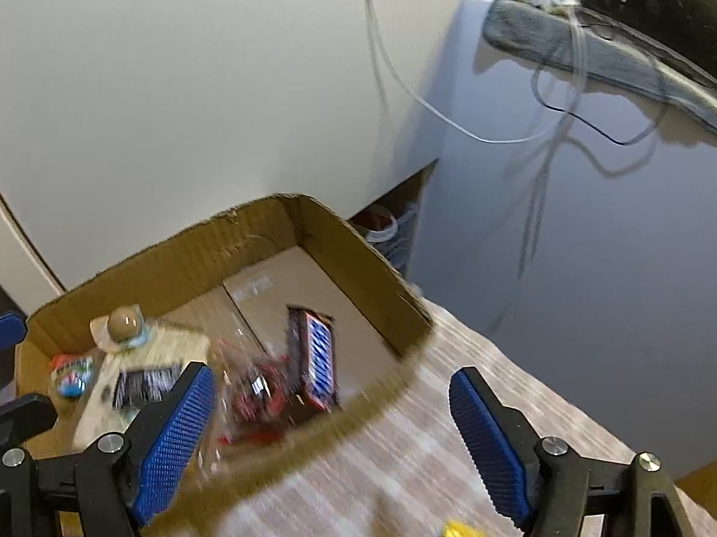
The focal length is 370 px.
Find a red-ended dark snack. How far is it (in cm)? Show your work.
Pixel: (312, 352)
Edges: (287, 359), (334, 357)
Apparent span = √((334 - 287)² + (359 - 357)²) = 47 px
Actual span ≈ 3.0 cm
Depth = focal length × actual span / apparent span = 370 × 3.0 / 47 = 23.6 cm
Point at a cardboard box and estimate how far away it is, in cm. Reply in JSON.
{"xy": [192, 264], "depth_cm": 27.6}
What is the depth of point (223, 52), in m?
0.258
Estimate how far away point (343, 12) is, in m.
0.313
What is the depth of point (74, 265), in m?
0.260
